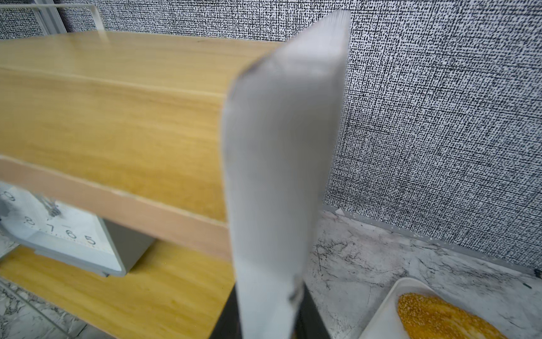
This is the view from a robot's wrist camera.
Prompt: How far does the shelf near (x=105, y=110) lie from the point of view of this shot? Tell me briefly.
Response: Its depth is about 8.8 centimeters.

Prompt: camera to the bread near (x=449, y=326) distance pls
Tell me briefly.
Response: Depth: 27.3 centimeters.

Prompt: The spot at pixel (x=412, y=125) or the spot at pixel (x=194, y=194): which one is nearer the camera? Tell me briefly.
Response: That's the spot at pixel (x=194, y=194).

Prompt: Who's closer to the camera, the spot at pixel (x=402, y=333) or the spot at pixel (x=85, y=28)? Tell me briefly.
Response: The spot at pixel (x=402, y=333), by the look of it.

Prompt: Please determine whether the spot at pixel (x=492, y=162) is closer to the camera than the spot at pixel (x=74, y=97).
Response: no

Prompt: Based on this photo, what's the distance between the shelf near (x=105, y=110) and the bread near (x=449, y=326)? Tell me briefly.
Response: About 40.4 centimeters apart.

